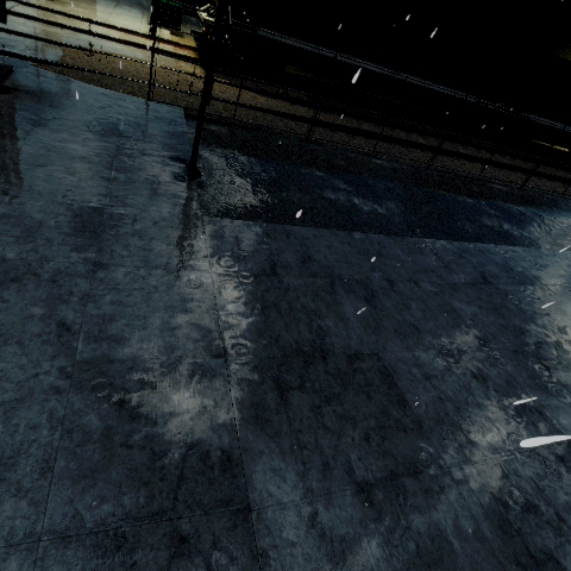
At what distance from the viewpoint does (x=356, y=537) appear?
2809 millimetres

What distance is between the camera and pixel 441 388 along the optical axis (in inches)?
165

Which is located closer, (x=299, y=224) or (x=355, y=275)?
(x=355, y=275)

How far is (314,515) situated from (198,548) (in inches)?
32.4

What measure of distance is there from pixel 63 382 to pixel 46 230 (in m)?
2.06

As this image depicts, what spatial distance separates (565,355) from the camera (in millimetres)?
5459

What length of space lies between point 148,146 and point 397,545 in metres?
6.53

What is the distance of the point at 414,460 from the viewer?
3.42 metres

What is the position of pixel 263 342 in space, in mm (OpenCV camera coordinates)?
(-228, 552, 3903)

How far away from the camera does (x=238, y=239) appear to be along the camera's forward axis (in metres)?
5.17

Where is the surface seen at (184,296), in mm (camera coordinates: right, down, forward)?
(-1075, 102, 4052)

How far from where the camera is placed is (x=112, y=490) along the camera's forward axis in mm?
2552

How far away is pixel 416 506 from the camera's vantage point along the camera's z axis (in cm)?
312

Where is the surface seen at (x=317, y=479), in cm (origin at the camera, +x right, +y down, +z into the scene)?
(23, 146, 302)

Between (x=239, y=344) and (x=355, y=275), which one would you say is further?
(x=355, y=275)

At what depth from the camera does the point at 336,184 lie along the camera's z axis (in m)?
8.50

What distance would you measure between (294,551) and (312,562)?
128 mm

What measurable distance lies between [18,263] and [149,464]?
243cm

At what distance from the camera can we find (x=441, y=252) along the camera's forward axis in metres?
6.81

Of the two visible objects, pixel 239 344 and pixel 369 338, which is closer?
pixel 239 344

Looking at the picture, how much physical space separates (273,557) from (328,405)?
1287 millimetres

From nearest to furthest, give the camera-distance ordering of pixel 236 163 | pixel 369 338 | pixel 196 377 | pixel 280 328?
pixel 196 377 < pixel 280 328 < pixel 369 338 < pixel 236 163

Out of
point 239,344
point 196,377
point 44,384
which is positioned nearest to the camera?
point 44,384
